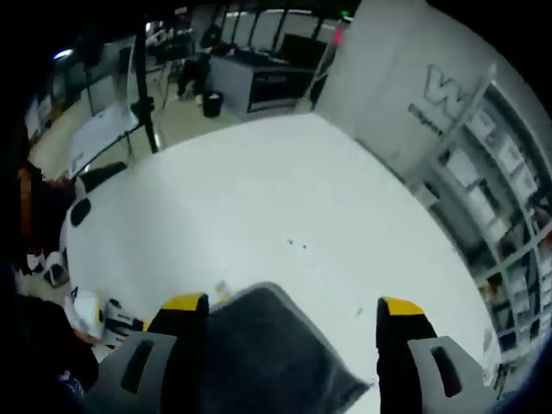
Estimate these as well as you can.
From this vantage point, how far off is the surface at (231, 210) in mm?

418 mm

How far off is the surface at (259, 217) from the towel at pixel (267, 354) in mm?

299 mm

What distance separates the towel at pixel (267, 354) from the camera in mm?

262 mm

Tell me which of the surface at (369, 354) and the surface at (222, 67) is more distant from the lens.

the surface at (222, 67)

Find the distance between the surface at (304, 281) and the camera. In mm, please.

368 mm

What is the distance between the camera and the surface at (170, 230) in mm?

348 mm

Estimate how far the surface at (170, 230) lies from the surface at (231, 210) in the physical scene. In mm, please.

155 mm

ok so the surface at (259, 217) and the surface at (138, 278), which one is further away from the camera in this shot

the surface at (259, 217)

